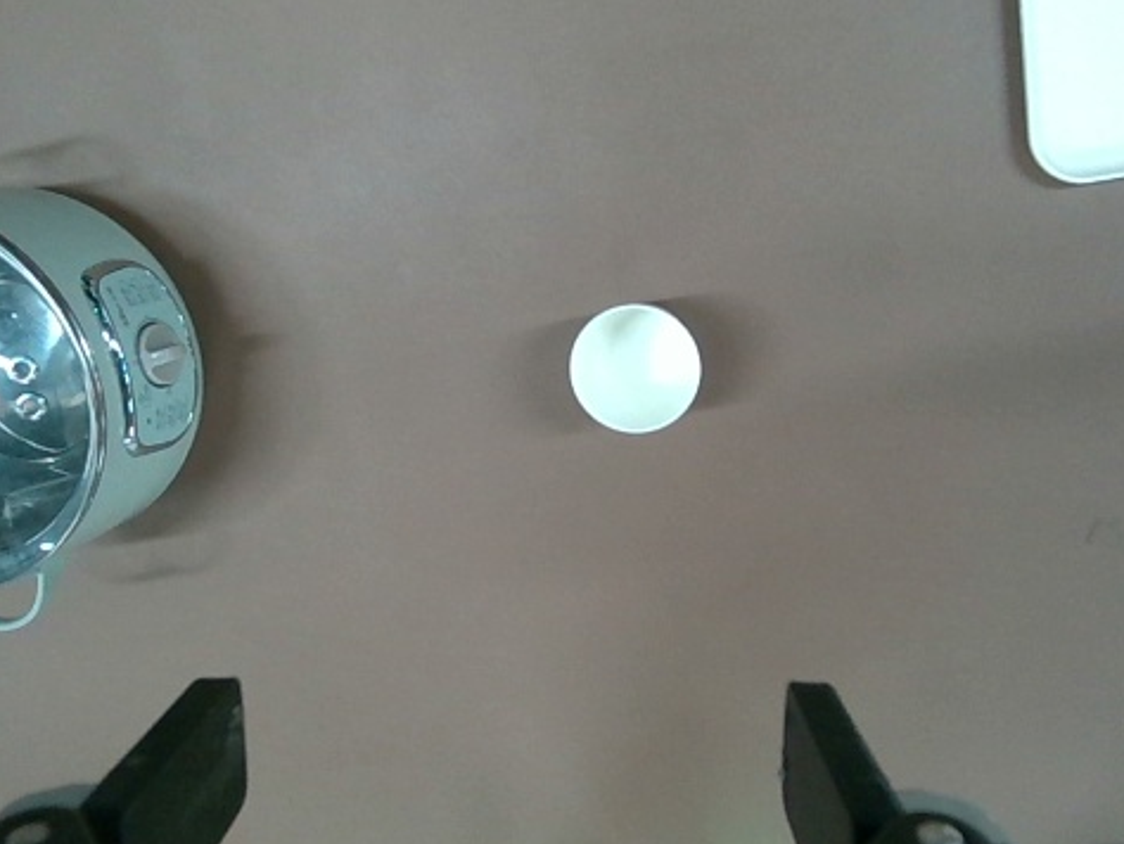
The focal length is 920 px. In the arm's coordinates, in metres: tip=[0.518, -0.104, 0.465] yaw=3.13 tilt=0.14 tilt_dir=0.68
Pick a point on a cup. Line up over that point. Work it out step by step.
Cup: at (636, 361)
Spot straight below the gripper: (628, 366)
Gap right in the picture ≈ 0.005 m
Gap up in the picture ≈ 0.003 m
Picture right, in the arm's axes = (cos(yaw), sin(yaw)) = (cos(3.13), sin(3.13)) = (-1.000, 0.012)
Picture up, in the arm's axes = (-sin(yaw), cos(yaw)) = (-0.012, -1.000)
Move = gap right * picture right + gap up * picture up = 0.005 * (-1.000, 0.012) + 0.003 * (-0.012, -1.000) = (-0.005, -0.003) m
Goal = tip + move = (0.518, -0.104) + (-0.005, -0.003) = (0.513, -0.107) m
Length of the move = sqrt((-0.005)^2 + (-0.003)^2) = 0.006 m
Lined up to begin with (within 0.02 m)? 0.006 < 0.02, so yes
